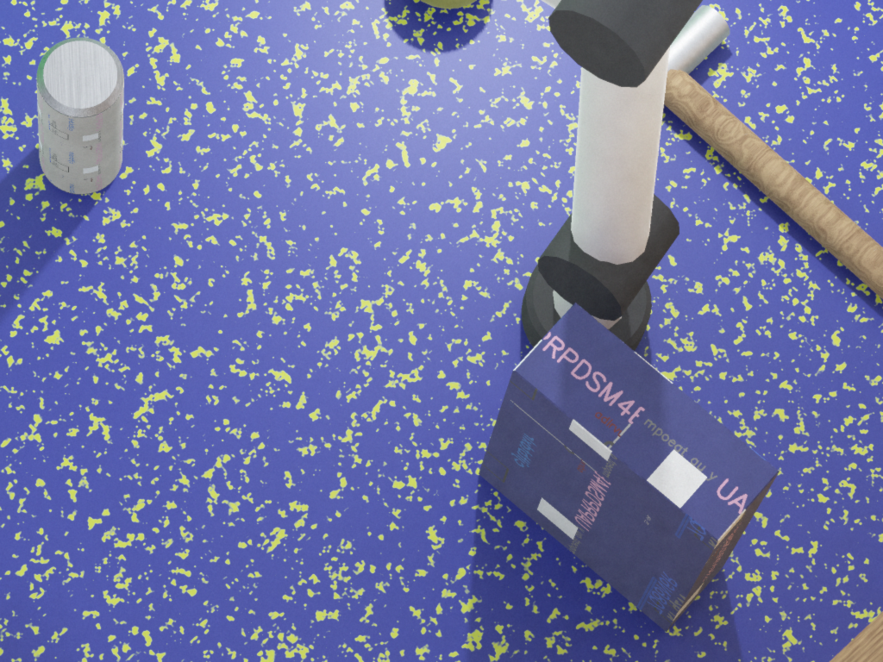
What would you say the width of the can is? about 0.05 m
